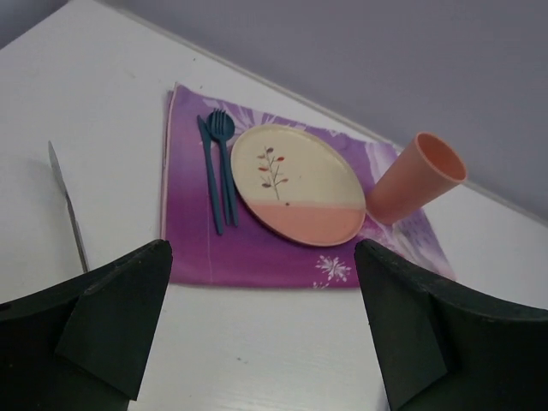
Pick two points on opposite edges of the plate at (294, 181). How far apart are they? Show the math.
Physical size ≈ 20.7 cm
Edge pixels: (239, 137), (356, 234)
Size in the image = sqrt((356 - 239)^2 + (234 - 137)^2) = 152 px
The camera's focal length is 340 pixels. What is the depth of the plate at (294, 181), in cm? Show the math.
Depth = focal length * physical size / size in the image = 340 * 20.7 / 152 = 46.3 cm
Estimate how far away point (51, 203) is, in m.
0.313
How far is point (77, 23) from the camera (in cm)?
47.3
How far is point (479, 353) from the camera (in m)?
0.061
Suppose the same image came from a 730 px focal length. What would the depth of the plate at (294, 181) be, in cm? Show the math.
Depth = focal length * physical size / size in the image = 730 * 20.7 / 152 = 99.4 cm
